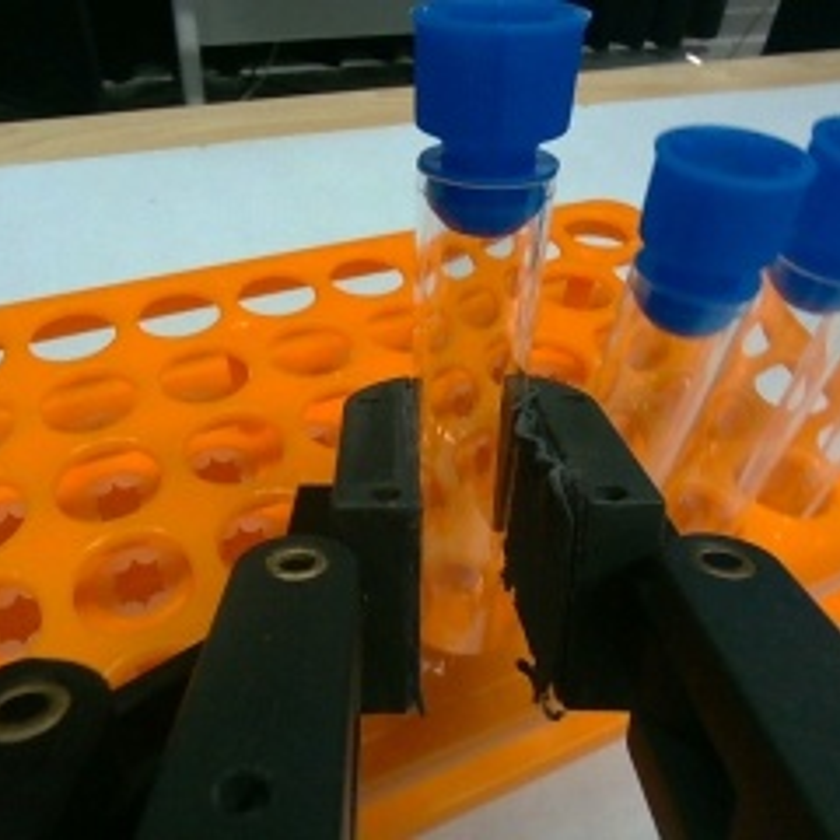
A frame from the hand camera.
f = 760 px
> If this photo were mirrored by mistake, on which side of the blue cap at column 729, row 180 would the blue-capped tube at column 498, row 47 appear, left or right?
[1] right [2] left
[1]
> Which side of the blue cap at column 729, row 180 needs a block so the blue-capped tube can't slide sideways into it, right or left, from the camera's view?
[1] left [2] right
[1]
